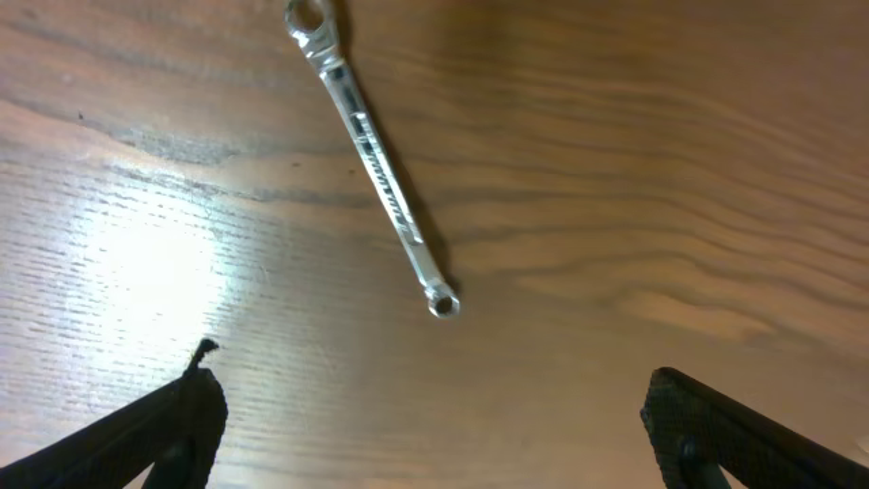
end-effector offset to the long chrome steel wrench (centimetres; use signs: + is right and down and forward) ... (-4.8, -7.2, +12.9)
